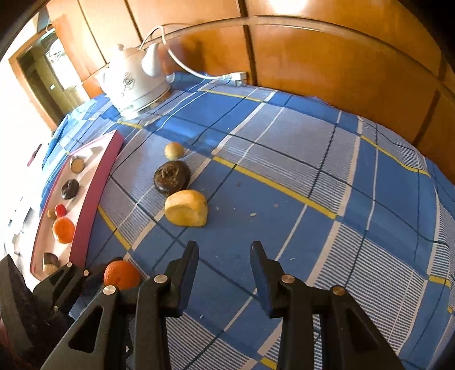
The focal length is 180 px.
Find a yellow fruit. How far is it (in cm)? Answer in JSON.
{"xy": [185, 208], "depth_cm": 16.7}
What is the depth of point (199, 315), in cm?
13.2
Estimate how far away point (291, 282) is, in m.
0.073
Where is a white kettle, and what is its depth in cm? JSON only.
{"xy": [133, 81], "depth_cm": 27.4}
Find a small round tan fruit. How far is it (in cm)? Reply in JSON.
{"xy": [174, 150], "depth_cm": 22.0}
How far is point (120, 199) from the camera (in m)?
0.216
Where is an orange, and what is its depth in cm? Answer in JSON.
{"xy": [121, 274], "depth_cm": 13.3}
